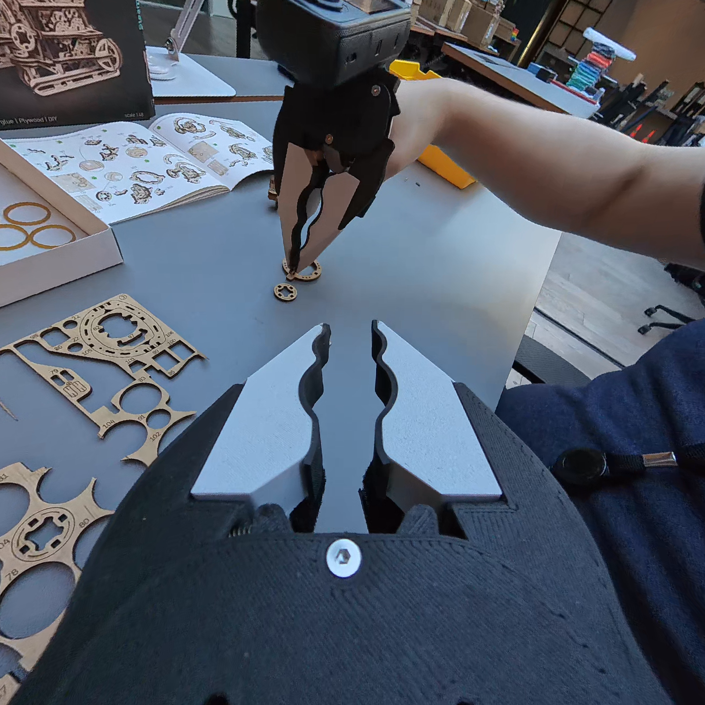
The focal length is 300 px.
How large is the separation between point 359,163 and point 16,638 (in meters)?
0.315

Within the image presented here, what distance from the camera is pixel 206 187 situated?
0.322m

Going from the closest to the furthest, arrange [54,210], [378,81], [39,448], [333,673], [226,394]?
[333,673] → [226,394] → [39,448] → [378,81] → [54,210]

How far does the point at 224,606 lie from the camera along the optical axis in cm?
4.5

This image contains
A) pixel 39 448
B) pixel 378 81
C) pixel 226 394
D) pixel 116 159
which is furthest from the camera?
pixel 116 159

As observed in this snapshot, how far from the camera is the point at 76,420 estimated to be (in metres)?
0.173

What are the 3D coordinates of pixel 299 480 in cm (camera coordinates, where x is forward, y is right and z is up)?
(7.1, -1.3, -3.0)

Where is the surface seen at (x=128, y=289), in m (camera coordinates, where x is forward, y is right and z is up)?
(0.233, -0.177, 0.049)

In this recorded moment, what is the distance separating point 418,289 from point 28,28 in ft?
1.414

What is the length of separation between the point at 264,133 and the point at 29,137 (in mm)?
281

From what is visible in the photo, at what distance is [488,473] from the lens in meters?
0.068

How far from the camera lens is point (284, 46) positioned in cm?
13.5

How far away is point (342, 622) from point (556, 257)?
3.143 meters

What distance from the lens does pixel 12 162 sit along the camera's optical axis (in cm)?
24.9

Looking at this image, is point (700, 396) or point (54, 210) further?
point (54, 210)

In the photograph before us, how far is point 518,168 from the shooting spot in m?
0.278

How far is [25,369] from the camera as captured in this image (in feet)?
0.591

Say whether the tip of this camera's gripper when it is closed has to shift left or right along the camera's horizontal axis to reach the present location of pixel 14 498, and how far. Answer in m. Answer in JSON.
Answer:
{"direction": "left", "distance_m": 0.167}

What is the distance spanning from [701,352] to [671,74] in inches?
309.48

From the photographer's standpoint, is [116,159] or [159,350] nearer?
[159,350]

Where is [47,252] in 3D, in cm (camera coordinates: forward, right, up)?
(19.6, -20.1, 6.6)

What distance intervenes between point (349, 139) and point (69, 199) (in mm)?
221

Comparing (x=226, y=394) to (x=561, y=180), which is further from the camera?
(x=561, y=180)

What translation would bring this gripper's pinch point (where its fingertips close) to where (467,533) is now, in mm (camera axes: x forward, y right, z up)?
(-96, 23, -49)

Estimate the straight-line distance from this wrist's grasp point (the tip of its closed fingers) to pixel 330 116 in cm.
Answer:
16.4

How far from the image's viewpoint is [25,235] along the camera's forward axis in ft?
0.758

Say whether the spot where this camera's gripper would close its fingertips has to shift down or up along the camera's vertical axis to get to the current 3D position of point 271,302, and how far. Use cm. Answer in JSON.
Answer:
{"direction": "up", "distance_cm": 3.2}
